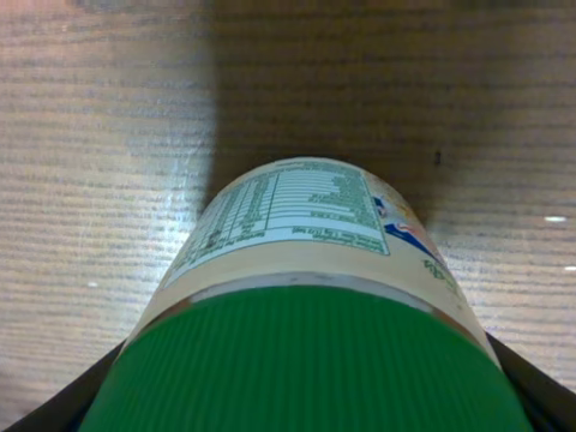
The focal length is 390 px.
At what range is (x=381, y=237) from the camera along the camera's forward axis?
7.2 cm

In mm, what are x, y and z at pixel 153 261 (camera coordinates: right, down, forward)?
(-44, 15, 128)

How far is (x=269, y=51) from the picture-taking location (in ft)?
0.321

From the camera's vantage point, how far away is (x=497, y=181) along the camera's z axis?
0.349ft

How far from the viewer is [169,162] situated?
113 mm

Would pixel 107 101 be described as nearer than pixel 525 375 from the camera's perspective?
No

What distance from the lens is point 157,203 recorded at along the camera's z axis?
119 millimetres

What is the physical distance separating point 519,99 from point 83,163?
122 millimetres

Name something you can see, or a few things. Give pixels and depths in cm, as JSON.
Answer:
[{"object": "green-lidded jar", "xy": [294, 222], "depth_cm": 7.3}]

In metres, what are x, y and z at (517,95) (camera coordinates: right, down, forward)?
(0.058, -0.030, 0.097)

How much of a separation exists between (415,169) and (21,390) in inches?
7.01

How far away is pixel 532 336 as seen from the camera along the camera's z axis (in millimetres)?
126

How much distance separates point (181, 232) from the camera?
12.3 centimetres

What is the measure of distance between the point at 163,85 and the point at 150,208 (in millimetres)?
37

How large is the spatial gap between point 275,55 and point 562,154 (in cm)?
8.0

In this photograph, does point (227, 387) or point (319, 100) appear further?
point (319, 100)

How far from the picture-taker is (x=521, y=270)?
0.383 ft

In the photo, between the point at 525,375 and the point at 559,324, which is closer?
the point at 525,375
